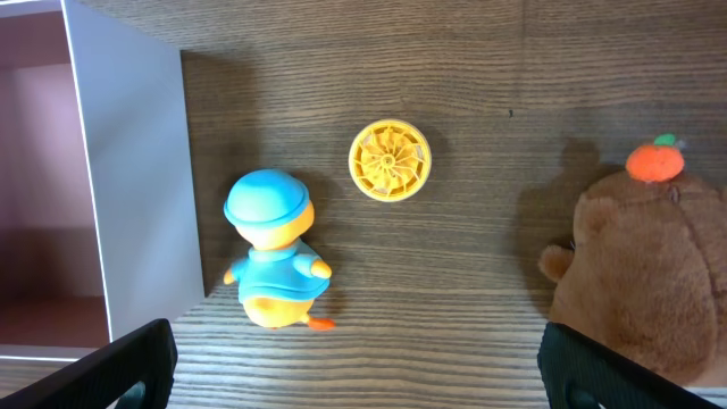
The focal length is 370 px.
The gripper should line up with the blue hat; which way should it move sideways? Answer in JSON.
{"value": "left"}
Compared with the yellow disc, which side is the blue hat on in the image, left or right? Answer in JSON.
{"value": "left"}
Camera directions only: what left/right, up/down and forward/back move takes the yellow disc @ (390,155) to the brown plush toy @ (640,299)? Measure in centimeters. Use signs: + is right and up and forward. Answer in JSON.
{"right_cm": 11.6, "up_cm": -7.6, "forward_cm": -5.3}
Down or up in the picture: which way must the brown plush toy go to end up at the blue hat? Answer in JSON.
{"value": "up"}
